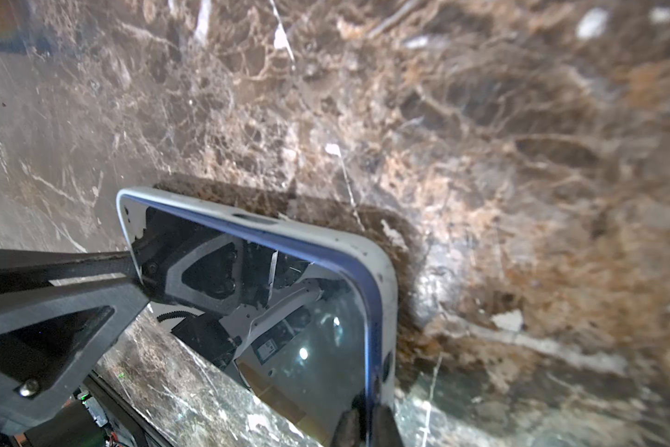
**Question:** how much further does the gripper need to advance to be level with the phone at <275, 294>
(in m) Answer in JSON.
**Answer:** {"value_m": 0.029}

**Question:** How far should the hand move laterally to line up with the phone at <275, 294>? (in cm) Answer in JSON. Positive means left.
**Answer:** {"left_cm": 3.1}

